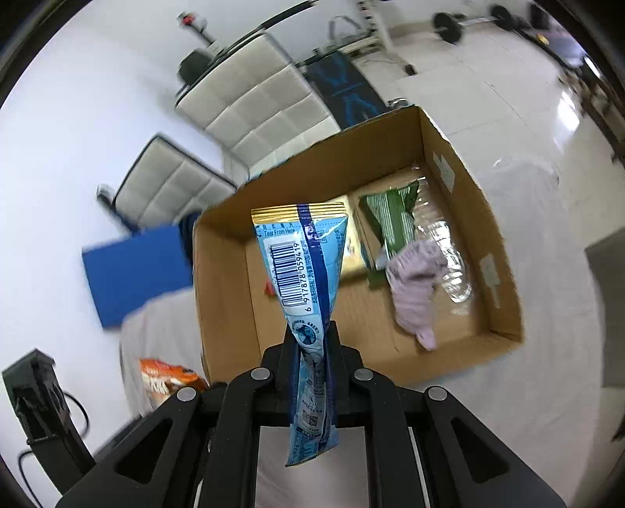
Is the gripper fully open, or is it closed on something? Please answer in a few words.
Closed on an object
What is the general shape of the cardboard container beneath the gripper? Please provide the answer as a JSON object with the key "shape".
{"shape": "rectangular"}
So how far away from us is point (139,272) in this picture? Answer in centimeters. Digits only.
68.6
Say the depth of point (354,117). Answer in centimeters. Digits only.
103.7
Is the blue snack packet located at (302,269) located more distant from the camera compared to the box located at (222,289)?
Nope
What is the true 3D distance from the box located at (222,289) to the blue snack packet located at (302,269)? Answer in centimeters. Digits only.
26.7
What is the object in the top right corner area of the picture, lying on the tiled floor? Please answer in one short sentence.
It is a dumbbell or barbell with black weights.
